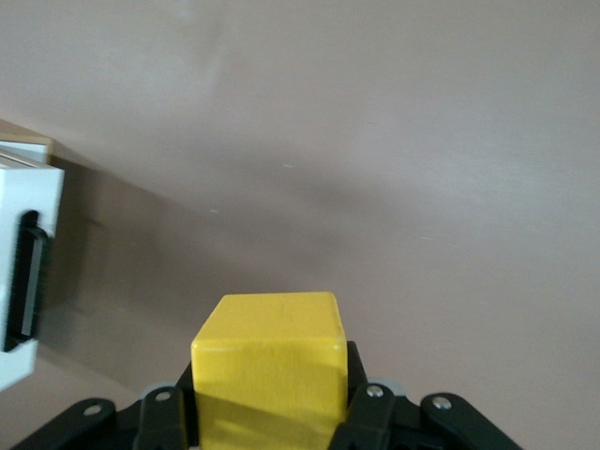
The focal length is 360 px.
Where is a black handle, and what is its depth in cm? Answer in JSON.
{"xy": [32, 238], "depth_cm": 45.6}
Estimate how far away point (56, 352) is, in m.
0.68
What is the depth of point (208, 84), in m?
0.53
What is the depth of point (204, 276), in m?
0.57
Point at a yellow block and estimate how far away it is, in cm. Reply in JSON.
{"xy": [269, 358], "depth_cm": 11.4}
